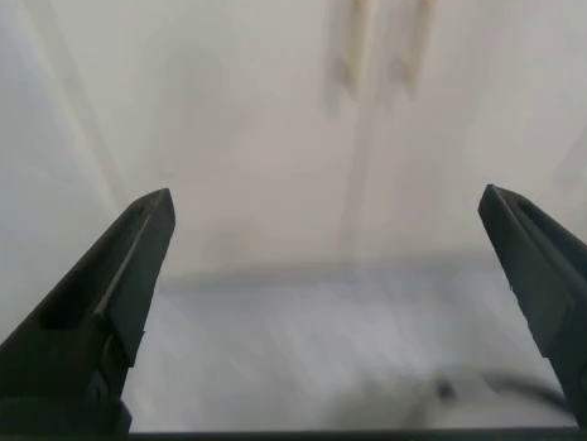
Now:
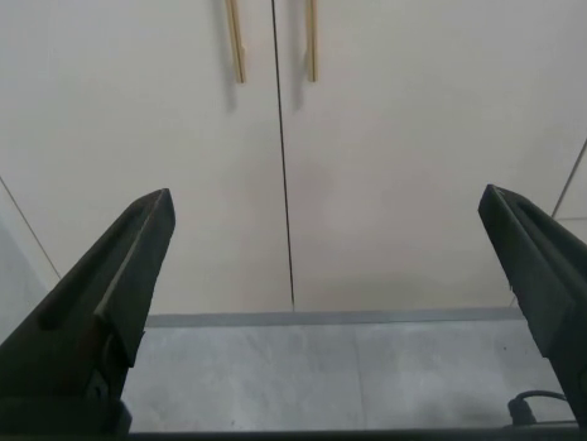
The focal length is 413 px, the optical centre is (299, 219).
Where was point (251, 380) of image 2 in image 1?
[301, 325]
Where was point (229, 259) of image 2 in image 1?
[294, 230]
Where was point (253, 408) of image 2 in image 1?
[307, 347]
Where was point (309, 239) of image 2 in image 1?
[363, 211]
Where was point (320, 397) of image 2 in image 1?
[359, 333]
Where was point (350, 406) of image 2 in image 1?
[384, 338]
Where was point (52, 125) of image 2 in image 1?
[169, 130]
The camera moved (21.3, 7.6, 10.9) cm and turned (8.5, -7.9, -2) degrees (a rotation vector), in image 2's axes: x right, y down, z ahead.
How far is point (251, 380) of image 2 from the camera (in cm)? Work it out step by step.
Match in image 1: (301, 325)
Lens distortion: small
Without the rotation = (301, 325) rotated by (-8.5, 7.9, 2) degrees = (355, 396)
Parallax in x = 355 − 251 = 104 px
Pixels from centre = 355 − 299 = 56 px
Depth = (focal length × move right − pixels from centre × move ahead) ÷ parallax = (413 × 21.3 − 56 × 10.9) ÷ 104 = (8796.9 − 610.4) ÷ 104 = 8186.5 ÷ 104 = 78.7 cm
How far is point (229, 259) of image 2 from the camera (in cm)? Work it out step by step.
Match in image 1: (294, 230)
Lens distortion: small
Without the rotation = (294, 230) rotated by (-8.5, 7.9, 2) degrees = (350, 293)
Parallax in x = 350 − 229 = 121 px
Pixels from centre = 350 − 299 = 51 px
Depth = (focal length × move right − pixels from centre × move ahead) ÷ parallax = (413 × 21.3 − 51 × 10.9) ÷ 121 = (8796.9 − 555.9) ÷ 121 = 8241 ÷ 121 = 68.1 cm
